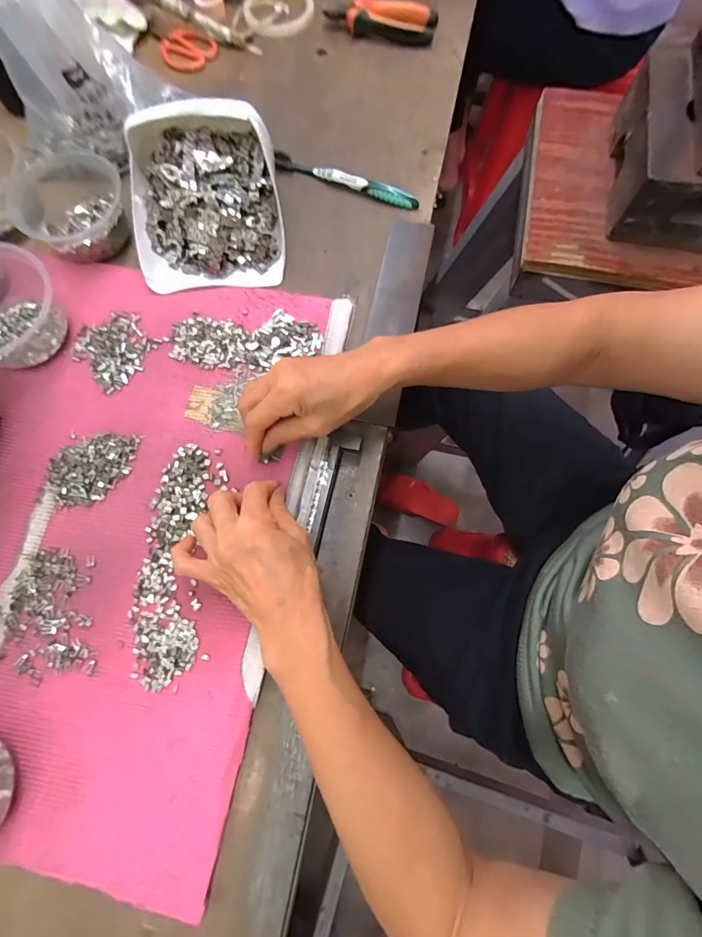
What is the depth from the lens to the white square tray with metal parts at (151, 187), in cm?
44.9
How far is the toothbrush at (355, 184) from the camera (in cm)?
48.9
